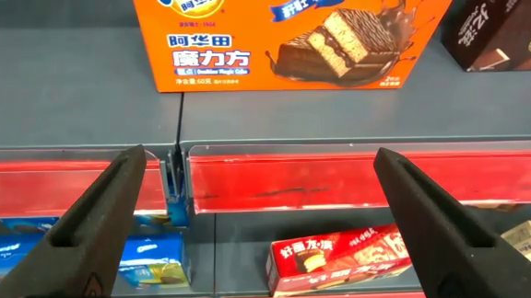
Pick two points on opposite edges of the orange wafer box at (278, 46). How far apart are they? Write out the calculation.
Real span: about 17.6 cm
Opposite edges: (146, 46), (425, 46)
Span in pixels = 425 - 146 = 279 px
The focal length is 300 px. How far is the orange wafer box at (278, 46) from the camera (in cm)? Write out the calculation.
Distance = focal length * real span / span in pixels = 300 * 17.6 / 279 = 18.9 cm
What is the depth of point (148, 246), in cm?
43.8
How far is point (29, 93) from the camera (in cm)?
21.3
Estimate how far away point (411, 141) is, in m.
0.19
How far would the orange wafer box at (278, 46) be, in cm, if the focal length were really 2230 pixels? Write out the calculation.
Distance = focal length * real span / span in pixels = 2230 * 17.6 / 279 = 140.7 cm
